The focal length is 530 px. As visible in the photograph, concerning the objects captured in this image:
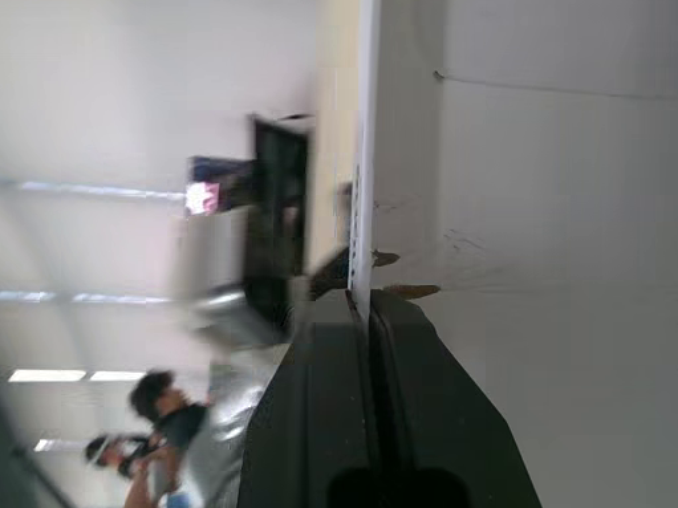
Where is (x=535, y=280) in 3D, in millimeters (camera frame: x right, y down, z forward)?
(41, 6, 112)

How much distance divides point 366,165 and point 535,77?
0.056 metres

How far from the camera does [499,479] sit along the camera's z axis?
0.197 feet

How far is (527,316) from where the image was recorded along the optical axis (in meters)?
0.111

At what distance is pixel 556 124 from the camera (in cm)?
11.5

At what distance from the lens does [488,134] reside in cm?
11.2

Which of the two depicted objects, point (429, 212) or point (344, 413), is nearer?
point (344, 413)

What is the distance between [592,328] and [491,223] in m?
0.031

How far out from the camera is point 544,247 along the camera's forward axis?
113 millimetres

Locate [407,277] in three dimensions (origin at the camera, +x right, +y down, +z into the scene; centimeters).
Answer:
(1.4, 0.5, 10.9)

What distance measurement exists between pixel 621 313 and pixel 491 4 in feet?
0.242

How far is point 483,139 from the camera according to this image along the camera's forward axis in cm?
11.2

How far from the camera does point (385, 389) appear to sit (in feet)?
0.228

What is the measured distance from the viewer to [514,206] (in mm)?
112

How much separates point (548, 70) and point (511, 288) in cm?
5.2

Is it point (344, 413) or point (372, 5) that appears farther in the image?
point (372, 5)

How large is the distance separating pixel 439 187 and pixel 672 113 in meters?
0.057

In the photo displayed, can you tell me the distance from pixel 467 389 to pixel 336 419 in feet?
0.060

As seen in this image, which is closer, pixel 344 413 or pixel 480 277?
pixel 344 413

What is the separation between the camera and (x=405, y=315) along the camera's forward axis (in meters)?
0.081

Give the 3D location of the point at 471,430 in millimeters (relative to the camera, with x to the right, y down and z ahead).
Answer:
(16, 21, 64)
